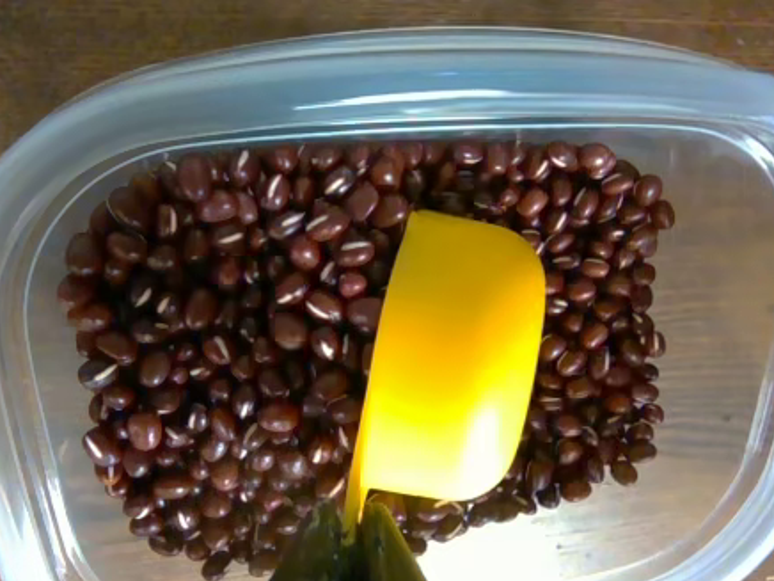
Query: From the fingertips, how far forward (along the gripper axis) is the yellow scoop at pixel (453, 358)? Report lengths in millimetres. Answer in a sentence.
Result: Along the tool axis, the yellow scoop at pixel (453, 358) sits beyond the tool tip by 17 mm.
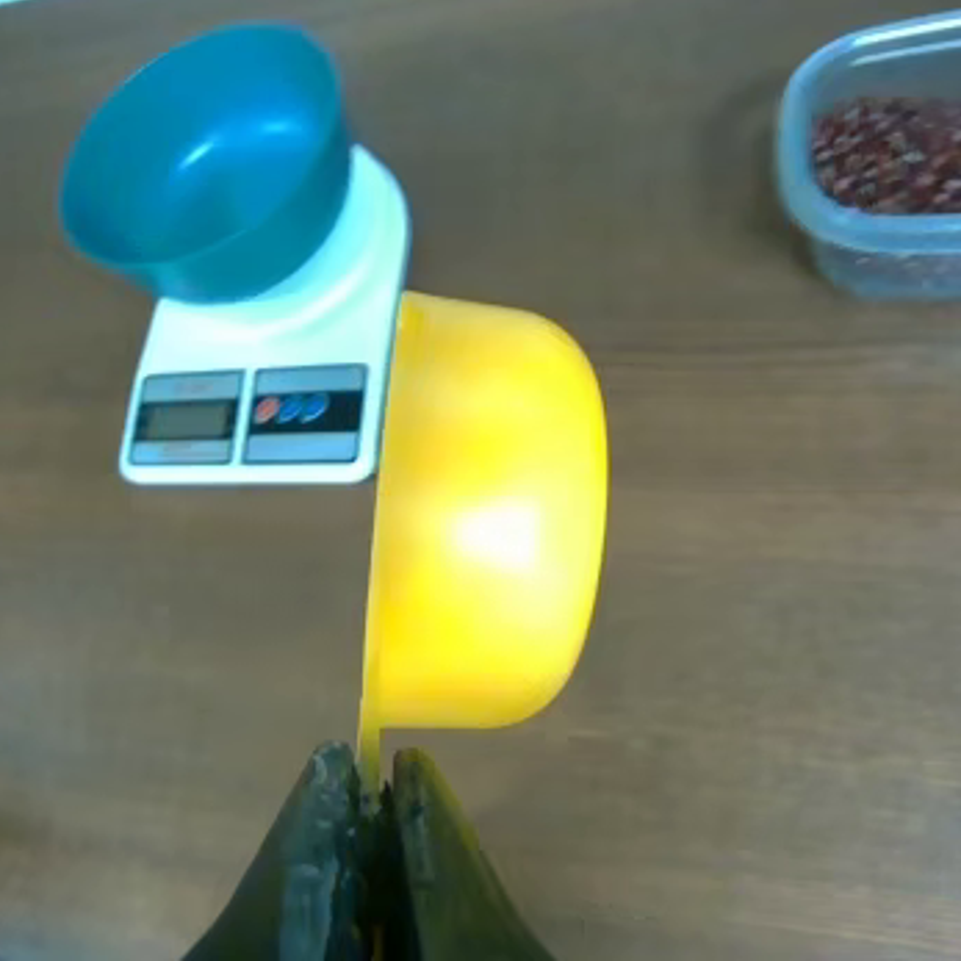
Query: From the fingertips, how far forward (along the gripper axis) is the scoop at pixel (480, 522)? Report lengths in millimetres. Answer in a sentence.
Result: Along the tool axis, the scoop at pixel (480, 522) sits beyond the tool tip by 18 mm.
